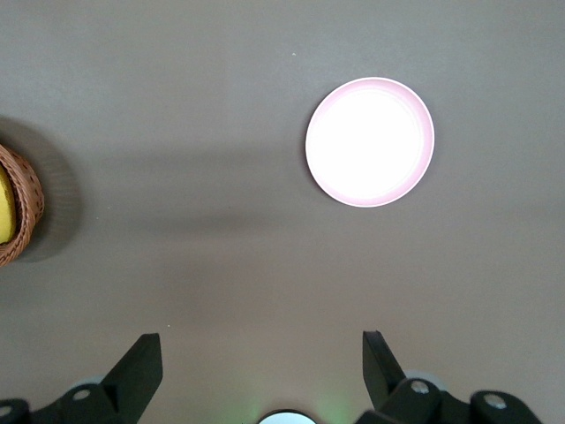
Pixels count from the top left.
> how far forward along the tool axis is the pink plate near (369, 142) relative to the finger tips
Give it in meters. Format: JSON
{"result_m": 0.384}
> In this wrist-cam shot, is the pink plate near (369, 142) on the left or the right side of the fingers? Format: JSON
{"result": "right"}
